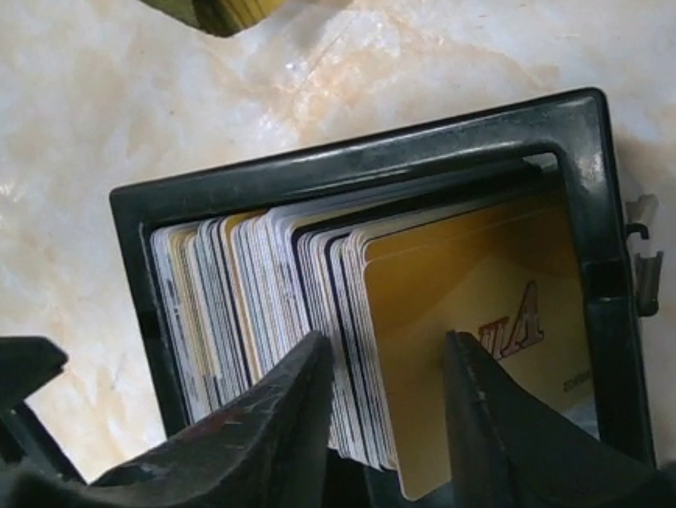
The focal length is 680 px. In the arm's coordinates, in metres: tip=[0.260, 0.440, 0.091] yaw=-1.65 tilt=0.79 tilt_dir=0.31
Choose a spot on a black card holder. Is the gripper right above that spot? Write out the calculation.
Black card holder: pixel (556, 125)
Going straight down, the gripper lands at: (390, 343)
Gap right in the image ≈ 0.035 m
Gap up in the image ≈ 0.046 m
Image right, in the arm's axes = (cos(yaw), sin(yaw)) = (cos(-1.65), sin(-1.65)) = (-0.079, -0.997)
Image up, in the arm's axes = (-sin(yaw), cos(yaw)) = (0.997, -0.079)
Move = gap right * image right + gap up * image up = 0.035 * (-0.079, -0.997) + 0.046 * (0.997, -0.079) = (0.043, -0.039) m
Target = tip + move = (0.260, 0.440) + (0.043, -0.039) = (0.303, 0.401) m
Length of the move = sqrt(0.043^2 + (-0.039)^2) = 0.058 m
Lined up (within 0.02 m)? 0.058 >= 0.02, so no
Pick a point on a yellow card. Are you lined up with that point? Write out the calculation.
Yellow card: pixel (474, 273)
Going straight down, the gripper lands at: (390, 343)
Gap right in the image ≈ 0.017 m
Gap up in the image ≈ 0.015 m
Image right, in the arm's axes = (cos(yaw), sin(yaw)) = (cos(-1.65), sin(-1.65)) = (-0.079, -0.997)
Image up, in the arm's axes = (-sin(yaw), cos(yaw)) = (0.997, -0.079)
Move = gap right * image right + gap up * image up = 0.017 * (-0.079, -0.997) + 0.015 * (0.997, -0.079) = (0.014, -0.018) m
Target = tip + move = (0.260, 0.440) + (0.014, -0.018) = (0.274, 0.422) m
Length of the move = sqrt(0.014^2 + (-0.018)^2) = 0.023 m
Lined up (within 0.02 m)? 0.023 >= 0.02, so no
